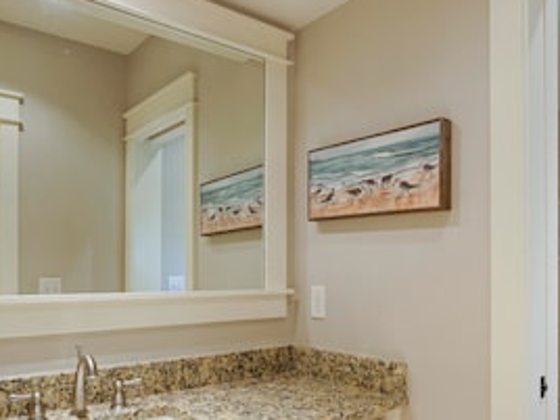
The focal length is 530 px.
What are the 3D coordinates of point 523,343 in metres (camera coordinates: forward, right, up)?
(1.25, 0.62, -0.34)

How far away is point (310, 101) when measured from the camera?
2.04 m

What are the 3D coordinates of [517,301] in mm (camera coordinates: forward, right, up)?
(1273, 612, -237)

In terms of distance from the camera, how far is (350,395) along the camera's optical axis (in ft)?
5.24

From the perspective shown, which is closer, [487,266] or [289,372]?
[487,266]

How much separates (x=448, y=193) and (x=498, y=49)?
0.40 metres

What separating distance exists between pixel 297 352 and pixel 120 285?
0.69 metres

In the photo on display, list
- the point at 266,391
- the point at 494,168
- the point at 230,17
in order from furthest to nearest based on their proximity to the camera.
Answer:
1. the point at 230,17
2. the point at 266,391
3. the point at 494,168

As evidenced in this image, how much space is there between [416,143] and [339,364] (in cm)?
79

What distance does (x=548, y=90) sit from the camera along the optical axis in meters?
1.36

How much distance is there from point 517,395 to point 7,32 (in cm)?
171

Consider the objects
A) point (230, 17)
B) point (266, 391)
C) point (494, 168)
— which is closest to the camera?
point (494, 168)

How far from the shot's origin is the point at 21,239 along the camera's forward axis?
5.27ft

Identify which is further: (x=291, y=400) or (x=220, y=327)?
(x=220, y=327)

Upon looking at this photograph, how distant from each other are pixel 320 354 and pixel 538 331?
82 cm

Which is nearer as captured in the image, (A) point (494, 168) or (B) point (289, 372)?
(A) point (494, 168)

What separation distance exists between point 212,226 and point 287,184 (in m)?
0.34

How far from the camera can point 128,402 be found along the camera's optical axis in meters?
1.60

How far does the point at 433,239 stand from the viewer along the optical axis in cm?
153

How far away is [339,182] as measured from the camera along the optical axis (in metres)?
1.82

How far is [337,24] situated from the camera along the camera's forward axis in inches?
77.4

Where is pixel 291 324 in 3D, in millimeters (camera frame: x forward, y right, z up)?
(2025, 56, -453)

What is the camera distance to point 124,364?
5.46 feet
